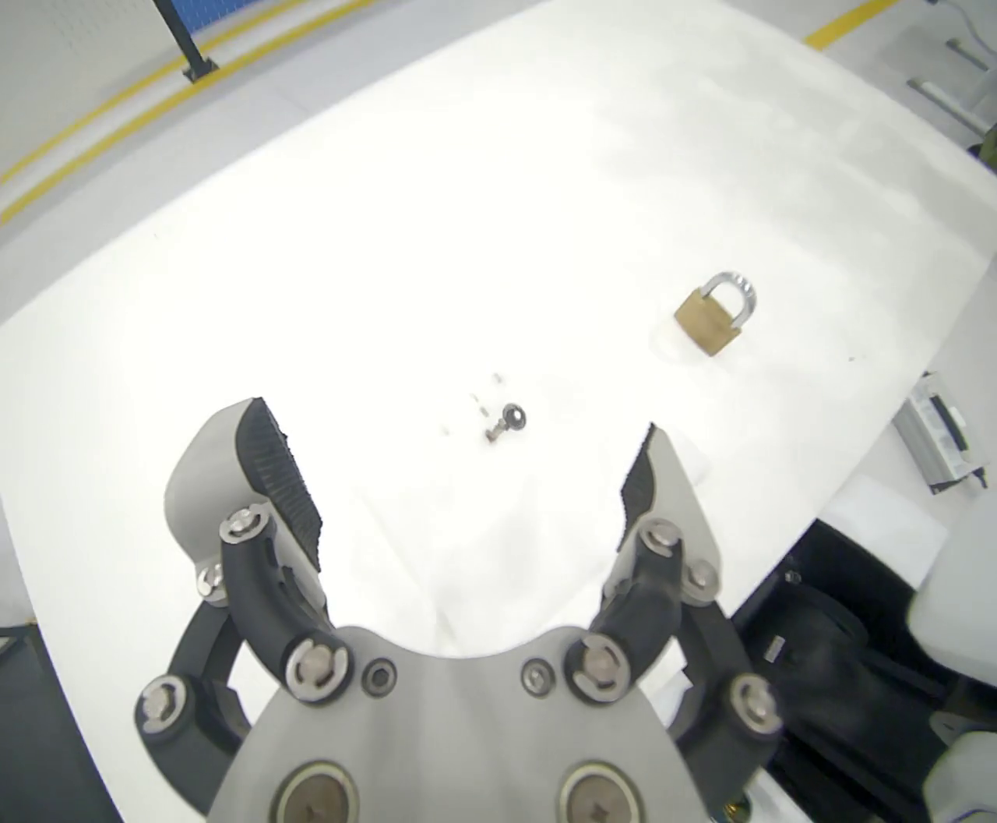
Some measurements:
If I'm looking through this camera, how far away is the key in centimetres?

approx. 27.2 cm

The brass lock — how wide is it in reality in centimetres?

approx. 5.5 cm

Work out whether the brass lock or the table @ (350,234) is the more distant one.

the table

